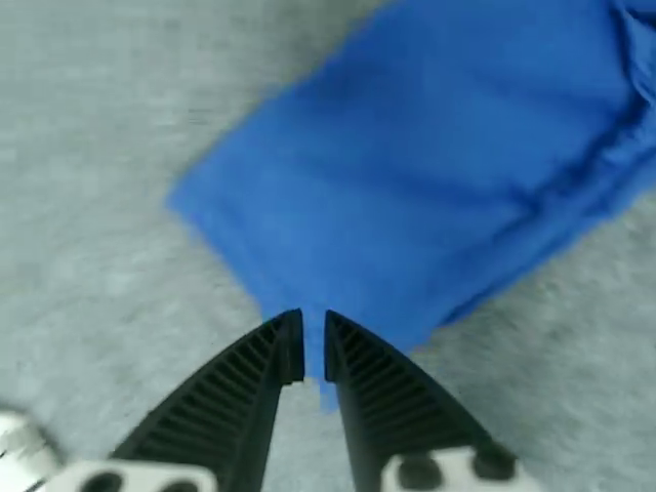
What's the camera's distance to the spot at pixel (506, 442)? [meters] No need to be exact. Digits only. 0.25
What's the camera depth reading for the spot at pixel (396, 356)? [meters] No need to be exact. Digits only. 0.11
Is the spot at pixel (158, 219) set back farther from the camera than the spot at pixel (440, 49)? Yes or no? Yes.
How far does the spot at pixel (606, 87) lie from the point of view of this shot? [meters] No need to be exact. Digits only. 0.21
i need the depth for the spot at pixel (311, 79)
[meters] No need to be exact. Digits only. 0.22
